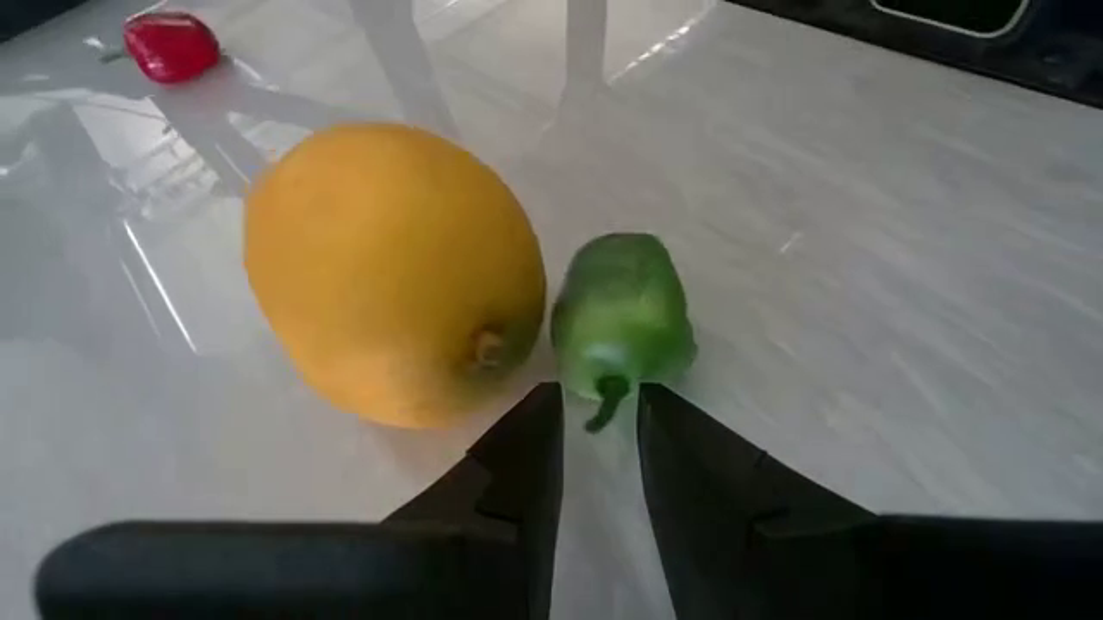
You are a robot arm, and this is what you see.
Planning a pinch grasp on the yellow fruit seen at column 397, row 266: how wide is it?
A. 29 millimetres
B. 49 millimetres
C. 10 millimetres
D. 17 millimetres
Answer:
B.
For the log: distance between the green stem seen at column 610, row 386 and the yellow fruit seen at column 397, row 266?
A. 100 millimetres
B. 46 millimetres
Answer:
B.
